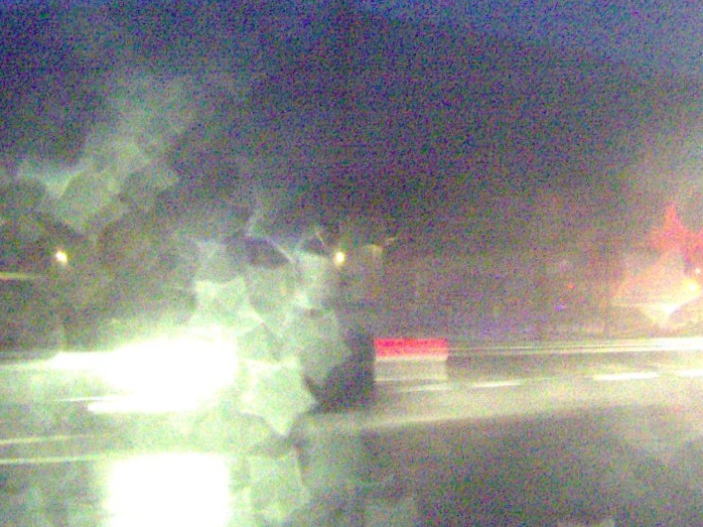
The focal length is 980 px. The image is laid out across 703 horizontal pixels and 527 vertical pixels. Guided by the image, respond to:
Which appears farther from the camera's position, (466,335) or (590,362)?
(590,362)

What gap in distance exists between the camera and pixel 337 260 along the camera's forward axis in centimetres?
2899

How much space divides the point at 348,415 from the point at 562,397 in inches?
168

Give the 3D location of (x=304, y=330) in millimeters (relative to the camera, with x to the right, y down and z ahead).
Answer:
(-597, 782, 11855)

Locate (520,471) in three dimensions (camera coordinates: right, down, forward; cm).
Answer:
(144, 175, 876)

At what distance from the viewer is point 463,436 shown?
10.7 meters

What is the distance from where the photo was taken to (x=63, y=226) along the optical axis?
4982 cm

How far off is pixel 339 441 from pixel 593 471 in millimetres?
2435

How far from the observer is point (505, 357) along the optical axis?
21.1 metres

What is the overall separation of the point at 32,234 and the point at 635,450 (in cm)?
4537

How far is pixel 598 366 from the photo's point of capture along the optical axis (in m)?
22.9

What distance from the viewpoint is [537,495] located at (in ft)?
25.4

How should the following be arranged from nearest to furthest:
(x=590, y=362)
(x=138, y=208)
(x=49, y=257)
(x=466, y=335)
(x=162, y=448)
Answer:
1. (x=162, y=448)
2. (x=466, y=335)
3. (x=590, y=362)
4. (x=49, y=257)
5. (x=138, y=208)

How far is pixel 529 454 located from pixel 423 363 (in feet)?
11.5

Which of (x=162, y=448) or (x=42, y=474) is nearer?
(x=42, y=474)

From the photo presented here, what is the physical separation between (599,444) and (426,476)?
9.23 feet

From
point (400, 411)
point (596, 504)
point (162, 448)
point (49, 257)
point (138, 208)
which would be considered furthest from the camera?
point (138, 208)

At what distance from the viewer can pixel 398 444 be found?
388 inches

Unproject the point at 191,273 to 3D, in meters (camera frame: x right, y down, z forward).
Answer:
(-10.57, 0.58, 63.50)

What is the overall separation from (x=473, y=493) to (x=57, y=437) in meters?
4.40

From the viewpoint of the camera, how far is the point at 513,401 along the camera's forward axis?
48.0 ft

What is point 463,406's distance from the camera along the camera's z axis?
13591 millimetres

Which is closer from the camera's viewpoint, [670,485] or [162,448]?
[670,485]
